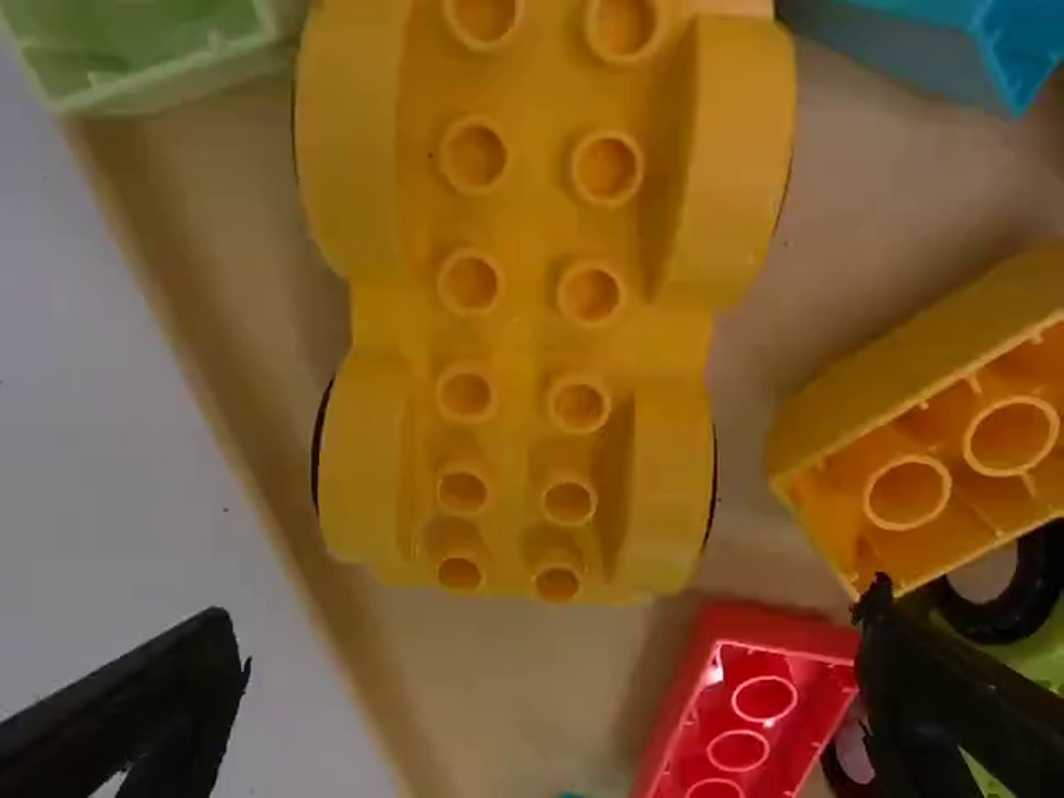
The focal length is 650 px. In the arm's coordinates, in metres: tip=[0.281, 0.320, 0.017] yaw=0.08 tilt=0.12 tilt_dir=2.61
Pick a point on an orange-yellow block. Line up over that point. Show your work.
Orange-yellow block: pixel (918, 456)
Going straight down, the gripper lands at: (557, 585)
Offset right in the image ≈ 0.053 m
Offset up in the image ≈ 0.024 m
Image right, in the arm's axes = (cos(yaw), sin(yaw)) = (cos(0.08), sin(0.08)) = (0.997, 0.080)
Image up, in the arm's axes = (-sin(yaw), cos(yaw)) = (-0.080, 0.997)
Move = offset right · image right + offset up · image up = 0.053 · (0.997, 0.080) + 0.024 · (-0.080, 0.997) = (0.051, 0.028) m
Goal = tip + move = (0.281, 0.320) + (0.051, 0.028) = (0.332, 0.348) m
Length of the move = √(0.051² + 0.028²) = 0.058 m
Lined up before moving (within 0.02 m)? 0.058 ≥ 0.02, so no
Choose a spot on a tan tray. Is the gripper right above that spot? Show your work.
Tan tray: pixel (511, 699)
Going straight down, the gripper lands at: (557, 585)
Offset right in the image ≈ -0.015 m
Offset up in the image ≈ -0.057 m
Image right, in the arm's axes = (cos(yaw), sin(yaw)) = (cos(0.08), sin(0.08)) = (0.997, 0.080)
Image up, in the arm's axes = (-sin(yaw), cos(yaw)) = (-0.080, 0.997)
Move = offset right · image right + offset up · image up = -0.015 · (0.997, 0.080) + (-0.057) · (-0.080, 0.997) = (-0.010, -0.058) m
Goal = tip + move = (0.281, 0.320) + (-0.010, -0.058) = (0.271, 0.262) m
Length of the move = √((-0.010)² + (-0.058)²) = 0.059 m
Lined up (within 0.02 m)? 0.059 ≥ 0.02, so no
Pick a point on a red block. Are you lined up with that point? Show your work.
Red block: pixel (762, 690)
Going straight down, the gripper lands at: (557, 585)
Offset right in the image ≈ 0.040 m
Offset up in the image ≈ -0.036 m
Image right, in the arm's axes = (cos(yaw), sin(yaw)) = (cos(0.08), sin(0.08)) = (0.997, 0.080)
Image up, in the arm's axes = (-sin(yaw), cos(yaw)) = (-0.080, 0.997)
Move = offset right · image right + offset up · image up = 0.040 · (0.997, 0.080) + (-0.036) · (-0.080, 0.997) = (0.043, -0.033) m
Goal = tip + move = (0.281, 0.320) + (0.043, -0.033) = (0.324, 0.287) m
Length of the move = √(0.043² + (-0.033)²) = 0.054 m
Lined up (within 0.02 m)? 0.054 ≥ 0.02, so no
